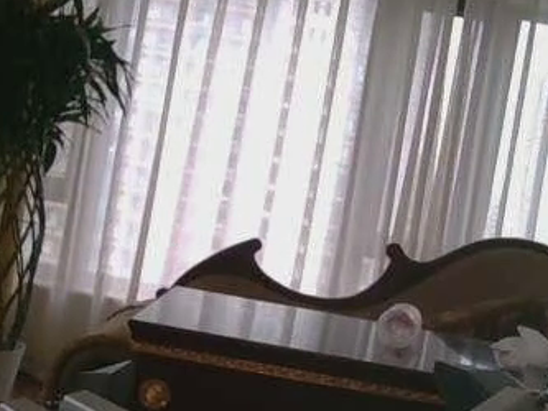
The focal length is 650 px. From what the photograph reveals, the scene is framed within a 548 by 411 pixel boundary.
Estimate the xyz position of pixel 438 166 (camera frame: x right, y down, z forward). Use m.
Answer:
(0.798, -0.186, 3.174)

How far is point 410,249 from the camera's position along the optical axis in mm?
3142

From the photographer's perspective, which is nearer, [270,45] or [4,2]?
[4,2]

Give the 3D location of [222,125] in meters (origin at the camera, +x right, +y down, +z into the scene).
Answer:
(-0.242, -0.383, 3.131)

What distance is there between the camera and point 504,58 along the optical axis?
321.1cm

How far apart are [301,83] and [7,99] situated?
139.0 centimetres

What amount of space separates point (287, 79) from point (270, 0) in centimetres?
38.8

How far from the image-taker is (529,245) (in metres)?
2.541

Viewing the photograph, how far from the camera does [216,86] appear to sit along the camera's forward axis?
3.134 m

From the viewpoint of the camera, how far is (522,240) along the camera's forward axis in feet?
8.257

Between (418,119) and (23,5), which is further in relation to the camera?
(418,119)

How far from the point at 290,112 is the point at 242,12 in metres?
0.534

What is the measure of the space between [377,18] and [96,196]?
5.268ft

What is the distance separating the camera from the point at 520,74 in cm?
321.0

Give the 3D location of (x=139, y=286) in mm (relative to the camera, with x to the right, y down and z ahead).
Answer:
(-647, 393, 3108)

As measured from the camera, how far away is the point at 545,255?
2.530 m

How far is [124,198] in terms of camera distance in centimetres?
312.0

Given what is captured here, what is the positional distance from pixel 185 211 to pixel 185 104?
51.4cm

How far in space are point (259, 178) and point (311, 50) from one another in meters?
0.667

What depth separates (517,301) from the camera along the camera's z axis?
2318 mm

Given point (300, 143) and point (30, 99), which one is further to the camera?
point (300, 143)
